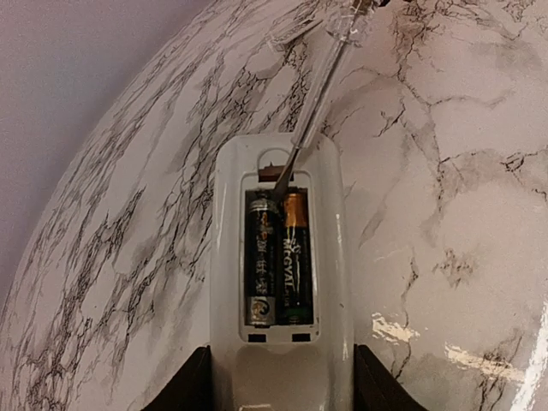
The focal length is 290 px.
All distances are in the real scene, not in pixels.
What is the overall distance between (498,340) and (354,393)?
0.058 metres

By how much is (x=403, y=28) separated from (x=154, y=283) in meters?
0.265

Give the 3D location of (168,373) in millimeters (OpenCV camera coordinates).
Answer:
(-62, 90, 136)

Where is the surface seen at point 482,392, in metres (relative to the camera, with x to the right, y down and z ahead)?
(0.073, 0.065, 0.072)

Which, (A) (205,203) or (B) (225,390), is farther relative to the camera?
(A) (205,203)

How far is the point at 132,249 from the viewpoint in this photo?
202 mm

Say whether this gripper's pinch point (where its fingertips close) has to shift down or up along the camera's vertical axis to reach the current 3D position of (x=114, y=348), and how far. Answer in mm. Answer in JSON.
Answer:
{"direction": "down", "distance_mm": 41}

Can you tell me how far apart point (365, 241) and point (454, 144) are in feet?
0.223

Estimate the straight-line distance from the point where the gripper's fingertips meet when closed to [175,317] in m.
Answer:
0.085

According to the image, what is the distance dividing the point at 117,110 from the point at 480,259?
506 millimetres

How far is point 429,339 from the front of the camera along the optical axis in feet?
0.303

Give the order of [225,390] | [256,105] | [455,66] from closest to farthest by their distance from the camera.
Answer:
[225,390] < [455,66] < [256,105]

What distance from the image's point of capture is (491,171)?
4.27 inches

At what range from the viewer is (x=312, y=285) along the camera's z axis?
0.084 metres

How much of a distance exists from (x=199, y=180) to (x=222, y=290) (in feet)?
0.432

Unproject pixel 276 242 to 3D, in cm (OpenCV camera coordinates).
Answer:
(-0.1, 1.0, 9.0)

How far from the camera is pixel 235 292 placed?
0.084 meters

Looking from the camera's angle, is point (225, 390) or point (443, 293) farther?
point (443, 293)

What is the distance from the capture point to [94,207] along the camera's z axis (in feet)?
0.896

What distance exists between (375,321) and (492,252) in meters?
0.056

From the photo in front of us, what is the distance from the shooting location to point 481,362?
0.256 feet

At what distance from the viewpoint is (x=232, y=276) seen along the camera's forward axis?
85mm

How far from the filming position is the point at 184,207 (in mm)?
194

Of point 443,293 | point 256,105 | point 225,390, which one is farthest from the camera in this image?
point 256,105

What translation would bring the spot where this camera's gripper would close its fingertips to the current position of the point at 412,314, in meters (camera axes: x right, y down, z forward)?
(0.051, -0.013, 0.007)

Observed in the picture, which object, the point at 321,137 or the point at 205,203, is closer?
the point at 321,137

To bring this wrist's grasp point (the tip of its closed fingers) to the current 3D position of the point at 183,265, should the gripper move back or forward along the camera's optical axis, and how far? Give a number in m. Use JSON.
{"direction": "forward", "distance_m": 0.075}
